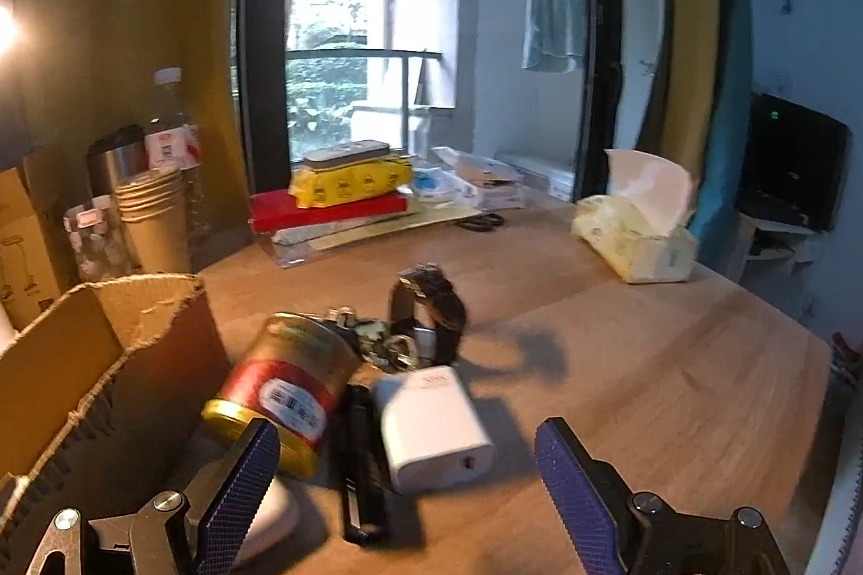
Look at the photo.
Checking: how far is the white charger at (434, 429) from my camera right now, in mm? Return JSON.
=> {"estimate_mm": 171}
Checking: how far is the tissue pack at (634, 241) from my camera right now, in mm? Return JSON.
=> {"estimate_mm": 310}
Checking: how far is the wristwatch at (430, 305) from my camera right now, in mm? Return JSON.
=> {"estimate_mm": 206}
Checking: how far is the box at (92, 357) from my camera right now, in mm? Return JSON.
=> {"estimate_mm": 213}
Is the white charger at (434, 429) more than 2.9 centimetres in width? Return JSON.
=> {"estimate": true}
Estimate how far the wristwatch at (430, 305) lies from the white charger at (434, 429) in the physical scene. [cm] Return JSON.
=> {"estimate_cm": 6.6}
